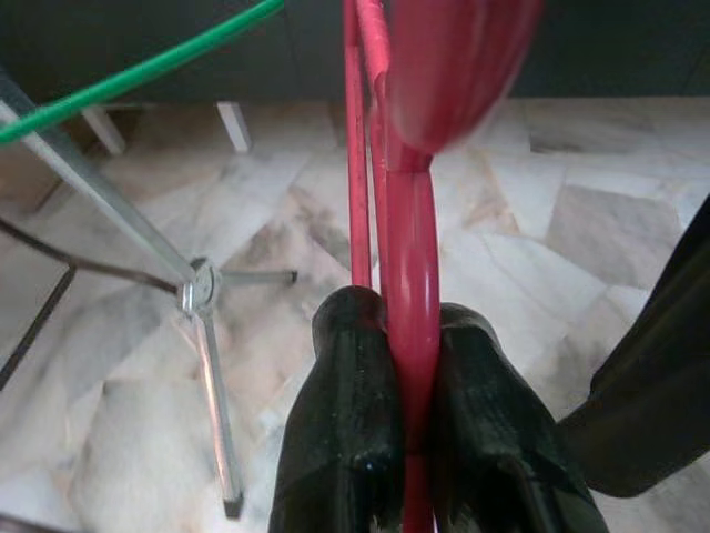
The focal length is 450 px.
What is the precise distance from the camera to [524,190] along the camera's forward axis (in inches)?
41.04

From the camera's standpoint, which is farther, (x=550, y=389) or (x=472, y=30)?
(x=550, y=389)

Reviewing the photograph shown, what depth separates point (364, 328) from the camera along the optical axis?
0.07m

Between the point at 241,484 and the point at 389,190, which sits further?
the point at 241,484

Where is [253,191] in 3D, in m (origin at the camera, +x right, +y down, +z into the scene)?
(-0.273, -0.196, 1.154)

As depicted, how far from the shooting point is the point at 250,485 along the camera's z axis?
0.73 metres

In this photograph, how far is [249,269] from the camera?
1.00m

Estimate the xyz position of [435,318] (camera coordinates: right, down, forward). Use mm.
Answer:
(12, 8, 70)

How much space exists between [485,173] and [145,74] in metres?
0.96

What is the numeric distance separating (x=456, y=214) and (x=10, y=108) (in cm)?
83.1

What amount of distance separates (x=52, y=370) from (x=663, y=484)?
110.8cm

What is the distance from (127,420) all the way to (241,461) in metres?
0.24

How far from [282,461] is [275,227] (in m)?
1.03

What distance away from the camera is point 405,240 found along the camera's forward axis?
2.75 inches

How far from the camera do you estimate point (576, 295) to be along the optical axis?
869 mm

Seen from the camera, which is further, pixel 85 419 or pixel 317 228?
pixel 317 228

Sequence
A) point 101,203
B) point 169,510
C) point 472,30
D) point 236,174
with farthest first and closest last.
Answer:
point 236,174 → point 169,510 → point 101,203 → point 472,30

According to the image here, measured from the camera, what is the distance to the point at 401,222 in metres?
0.07

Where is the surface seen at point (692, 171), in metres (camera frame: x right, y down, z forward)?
(0.762, -0.220, 1.016)

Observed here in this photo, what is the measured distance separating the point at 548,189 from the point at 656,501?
0.65 metres

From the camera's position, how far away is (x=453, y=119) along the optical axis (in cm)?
6.5

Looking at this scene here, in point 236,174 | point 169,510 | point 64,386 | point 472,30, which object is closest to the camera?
point 472,30

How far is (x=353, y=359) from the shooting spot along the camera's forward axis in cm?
6.7
